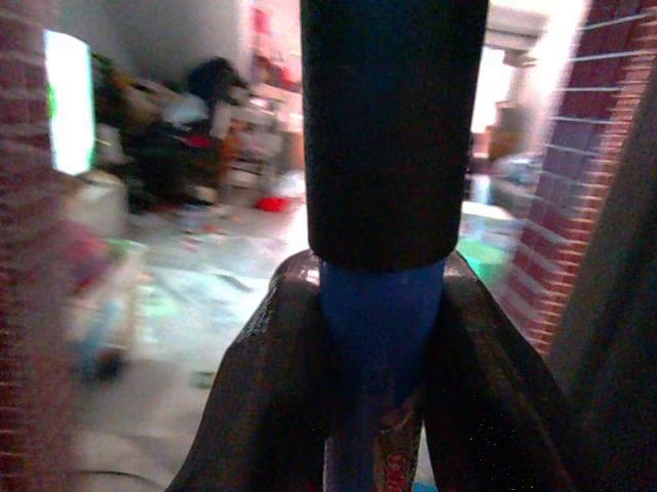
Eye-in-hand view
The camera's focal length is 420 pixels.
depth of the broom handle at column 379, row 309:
64 mm.
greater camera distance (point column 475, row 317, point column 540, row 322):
Point column 540, row 322.
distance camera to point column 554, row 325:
716 mm.
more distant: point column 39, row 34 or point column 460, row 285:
Point column 39, row 34.
